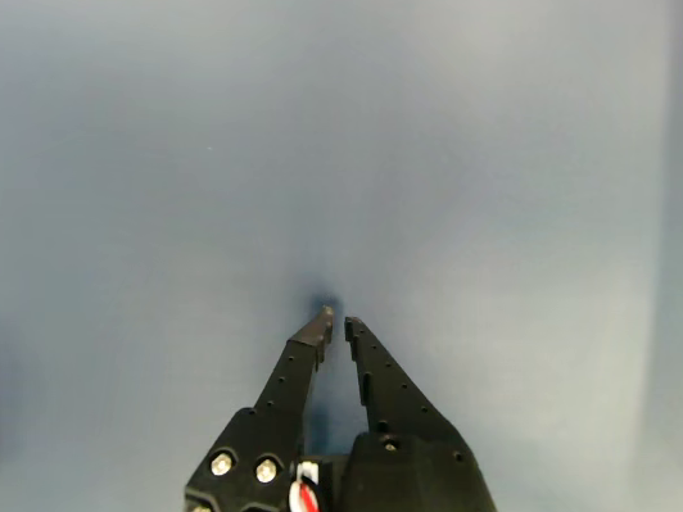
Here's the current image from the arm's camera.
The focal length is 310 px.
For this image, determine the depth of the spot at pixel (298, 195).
approximately 16 centimeters
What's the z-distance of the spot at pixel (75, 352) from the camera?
approximately 15 centimeters
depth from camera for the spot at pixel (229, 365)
approximately 16 centimeters
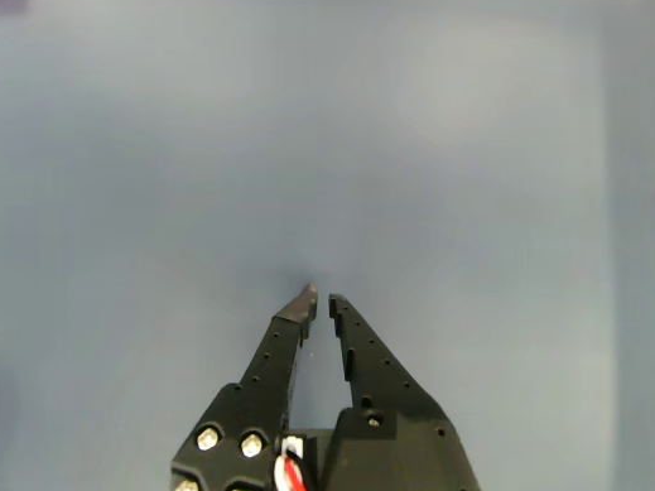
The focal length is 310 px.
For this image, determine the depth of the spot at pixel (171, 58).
approximately 17 centimeters
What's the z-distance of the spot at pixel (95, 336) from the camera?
approximately 16 centimeters
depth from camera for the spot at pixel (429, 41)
approximately 19 centimeters
